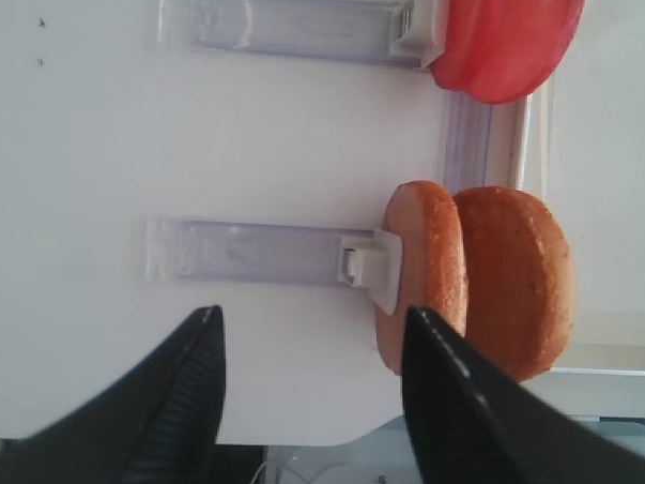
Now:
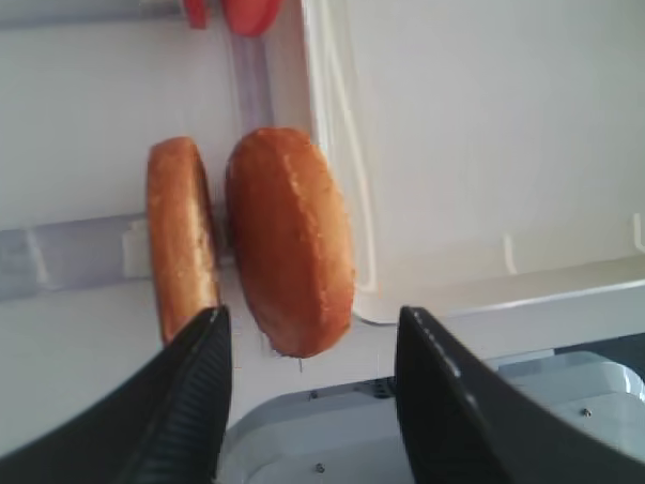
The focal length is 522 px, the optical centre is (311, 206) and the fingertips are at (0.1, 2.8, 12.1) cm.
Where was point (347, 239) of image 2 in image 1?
[574, 299]
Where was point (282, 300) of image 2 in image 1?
[487, 335]
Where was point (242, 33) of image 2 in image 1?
[483, 100]
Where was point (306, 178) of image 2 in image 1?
[548, 241]
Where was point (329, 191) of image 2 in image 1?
[567, 256]
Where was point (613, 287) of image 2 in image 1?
out of view
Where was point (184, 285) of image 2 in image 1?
[450, 312]
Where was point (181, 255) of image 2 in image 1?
[451, 287]
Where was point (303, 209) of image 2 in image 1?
[545, 267]
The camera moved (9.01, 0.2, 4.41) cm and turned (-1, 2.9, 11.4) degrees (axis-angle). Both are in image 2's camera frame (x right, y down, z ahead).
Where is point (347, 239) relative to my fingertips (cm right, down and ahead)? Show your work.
Same point in image 1: (574, 299)
Lens distortion: small
Without the rotation = (574, 299) rotated by (1, -2.9, -11.4) degrees = (553, 238)
Shift in x = 553 − 347 = 206 px
Pixels from centre = 553 − 311 = 242 px
Depth = (focal length × move right − pixels from centre × move ahead) ÷ shift = (522 × 9.01 − 242 × 4.41) ÷ 206 = (4703.22 − 1067.22) ÷ 206 = 3636 ÷ 206 = 17.7 cm
Right of the camera = (x − centre x) × depth ÷ focal length = (347 − 311) × 17.7 ÷ 522 = 1.2 cm
Down from the camera = (y − centre y) × depth ÷ focal length = (239 − 206) × 17.7 ÷ 522 = 1.1 cm
From the fingertips = (right, down, depth) − fingertips = (1.2, 1.1, 17.7) − (0.1, 2.8, 12.1) = (1.1, -1.7, 5.6) cm
Would the fingertips close on that exact spot? no
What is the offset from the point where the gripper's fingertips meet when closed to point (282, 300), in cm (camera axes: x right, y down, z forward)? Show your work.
Same point in image 1: (487, 335)
Lens distortion: small
Without the rotation = (487, 335) rotated by (1, -2.9, -11.4) degrees = (478, 289)
Shift in x = 478 − 282 = 196 px
Pixels from centre = 478 − 311 = 167 px
Depth = (focal length × move right − pixels from centre × move ahead) ÷ shift = (522 × 9.01 − 167 × 4.41) ÷ 196 = (4703.22 − 736.47) ÷ 196 = 3966.75 ÷ 196 = 20.2 cm
Right of the camera = (x − centre x) × depth ÷ focal length = (282 − 311) × 20.2 ÷ 522 = -1.1 cm
Down from the camera = (y − centre y) × depth ÷ focal length = (300 − 206) × 20.2 ÷ 522 = 3.6 cm
From the fingertips = (right, down, depth) − fingertips = (-1.1, 3.6, 20.2) − (0.1, 2.8, 12.1) = (-1.2, 0.8, 8.1) cm
Would the fingertips close on that exact spot? no
